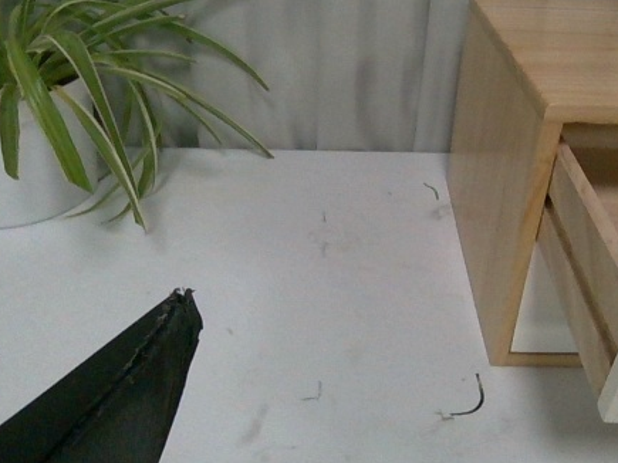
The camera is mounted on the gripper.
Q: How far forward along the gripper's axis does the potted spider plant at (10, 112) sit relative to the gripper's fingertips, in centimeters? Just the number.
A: 30.0
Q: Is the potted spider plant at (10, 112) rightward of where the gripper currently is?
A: No.
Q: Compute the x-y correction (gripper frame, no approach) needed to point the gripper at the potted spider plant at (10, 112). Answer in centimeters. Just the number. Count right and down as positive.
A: [-26.5, 9.3]
